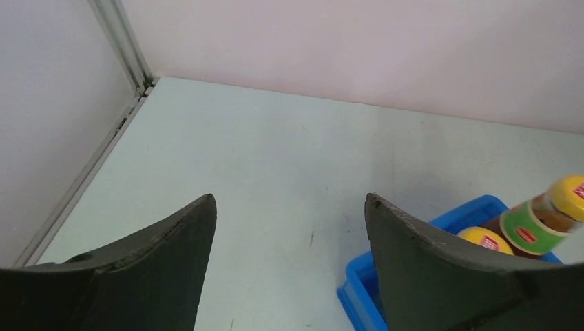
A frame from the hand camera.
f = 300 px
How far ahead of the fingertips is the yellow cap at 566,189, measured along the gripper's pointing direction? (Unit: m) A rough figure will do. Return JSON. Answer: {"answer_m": 0.04}
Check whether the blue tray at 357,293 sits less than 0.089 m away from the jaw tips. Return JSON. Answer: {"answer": false}
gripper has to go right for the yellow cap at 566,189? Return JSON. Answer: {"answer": true}
